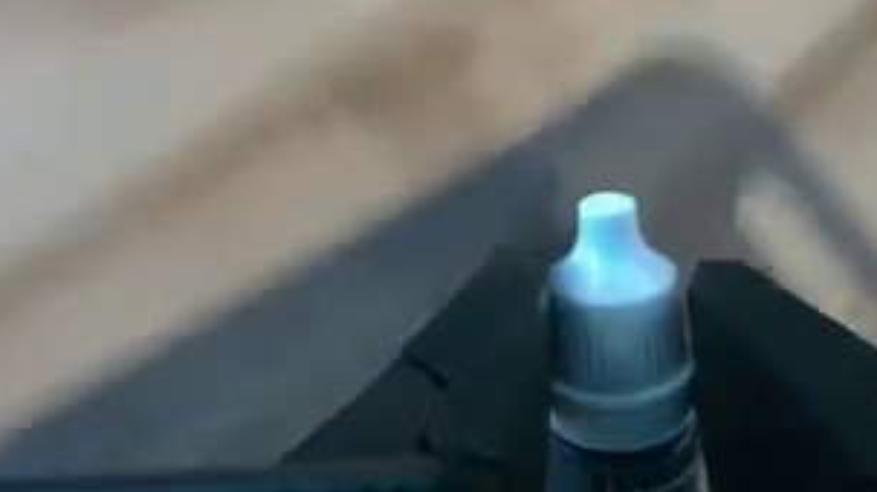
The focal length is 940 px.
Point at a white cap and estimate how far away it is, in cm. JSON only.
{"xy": [615, 305], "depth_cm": 9.5}
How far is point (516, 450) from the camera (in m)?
0.062
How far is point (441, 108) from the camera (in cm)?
29.1
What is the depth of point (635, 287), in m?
0.097
